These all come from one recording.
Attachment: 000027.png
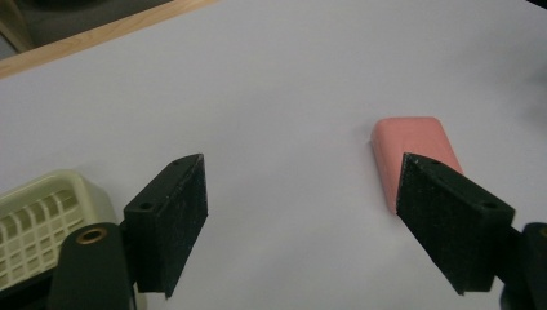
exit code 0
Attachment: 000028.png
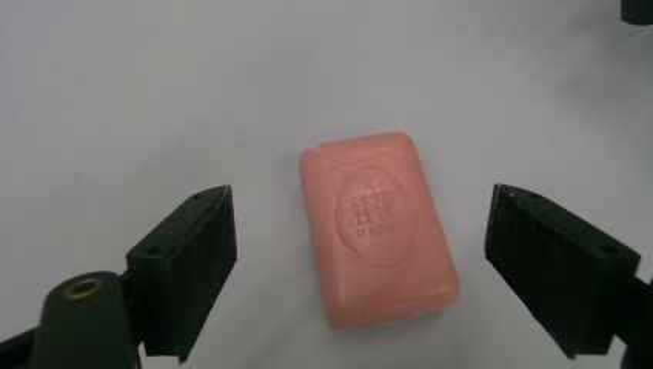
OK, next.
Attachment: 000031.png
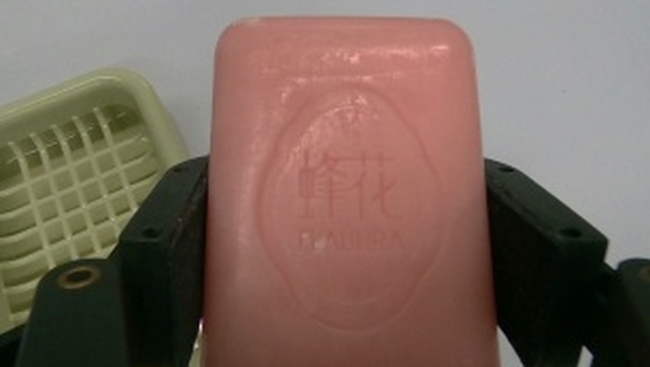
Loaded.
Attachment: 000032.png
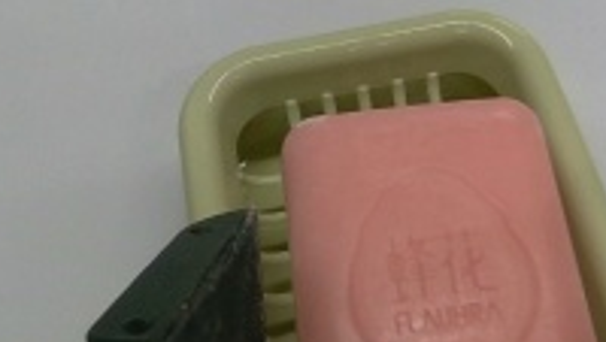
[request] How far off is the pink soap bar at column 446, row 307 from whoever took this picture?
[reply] 11.0 centimetres
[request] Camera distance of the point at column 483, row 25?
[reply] 15.3 centimetres
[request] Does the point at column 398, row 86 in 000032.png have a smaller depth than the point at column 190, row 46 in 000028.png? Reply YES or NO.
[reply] YES
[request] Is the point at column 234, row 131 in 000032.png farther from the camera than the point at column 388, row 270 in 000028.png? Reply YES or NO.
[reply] YES
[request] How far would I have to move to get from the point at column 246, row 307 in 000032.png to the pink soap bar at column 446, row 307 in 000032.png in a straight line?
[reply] 3.8 centimetres
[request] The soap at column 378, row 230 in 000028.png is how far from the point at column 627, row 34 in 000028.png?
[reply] 21.2 centimetres
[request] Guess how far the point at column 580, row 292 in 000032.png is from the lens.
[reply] 11.2 centimetres
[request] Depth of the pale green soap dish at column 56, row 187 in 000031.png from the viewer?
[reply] 17.4 centimetres
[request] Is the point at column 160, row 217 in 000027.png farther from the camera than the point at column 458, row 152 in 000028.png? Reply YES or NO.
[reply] NO
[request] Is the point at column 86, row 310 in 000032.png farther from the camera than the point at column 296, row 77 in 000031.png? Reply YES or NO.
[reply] YES
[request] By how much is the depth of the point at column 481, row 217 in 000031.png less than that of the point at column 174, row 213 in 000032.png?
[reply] 9.4 centimetres
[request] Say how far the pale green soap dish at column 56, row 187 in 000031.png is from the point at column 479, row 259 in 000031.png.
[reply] 16.2 centimetres
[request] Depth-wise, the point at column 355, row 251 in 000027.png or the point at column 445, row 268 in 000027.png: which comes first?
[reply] The point at column 445, row 268 in 000027.png
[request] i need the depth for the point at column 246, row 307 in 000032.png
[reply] 9.1 centimetres
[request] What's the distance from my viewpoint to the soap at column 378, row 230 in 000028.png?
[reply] 13.1 centimetres
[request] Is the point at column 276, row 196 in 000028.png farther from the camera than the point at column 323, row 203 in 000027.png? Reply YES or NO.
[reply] NO
